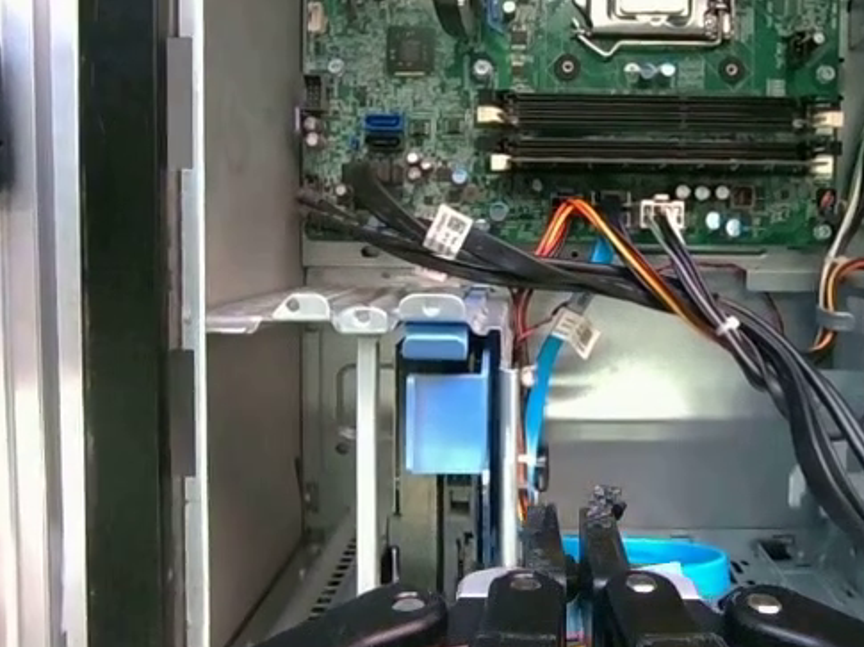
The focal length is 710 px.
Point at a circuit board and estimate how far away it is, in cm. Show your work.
Pixel: (624, 81)
Edges: (304, 28), (837, 36)
Size in pixels = √((837 − 304)² + (36 − 28)²) = 533 px
Real size ≈ 24.3 cm
Distance = focal length × real size / size in pixels = 710 × 24.3 / 533 = 32.4 cm
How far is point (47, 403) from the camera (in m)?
0.341
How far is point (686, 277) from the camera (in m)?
0.275
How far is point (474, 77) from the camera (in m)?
0.321
